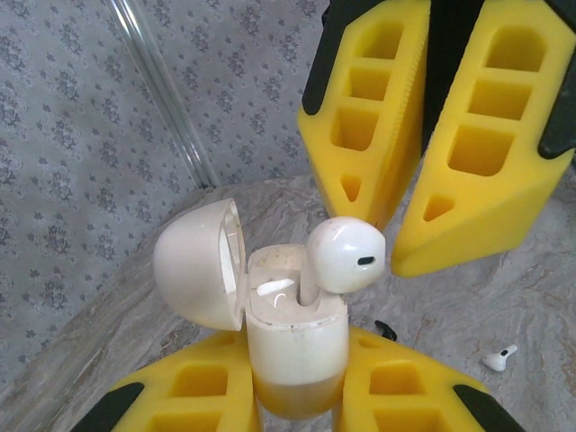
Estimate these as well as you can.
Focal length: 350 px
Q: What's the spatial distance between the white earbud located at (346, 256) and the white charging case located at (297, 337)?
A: approximately 1.7cm
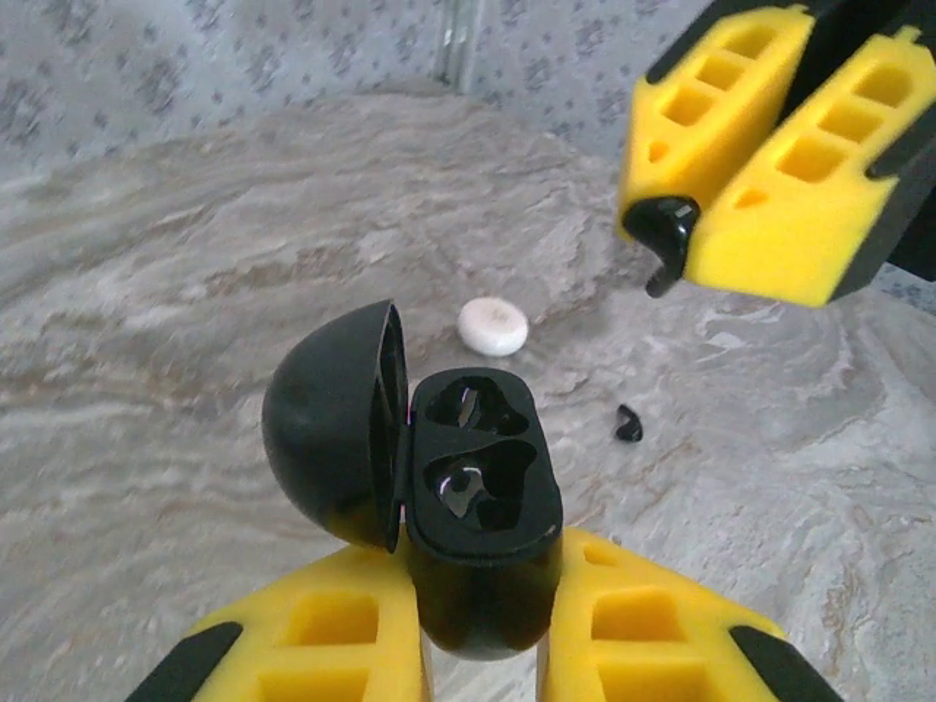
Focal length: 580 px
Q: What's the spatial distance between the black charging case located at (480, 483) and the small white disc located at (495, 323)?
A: approximately 31.2cm
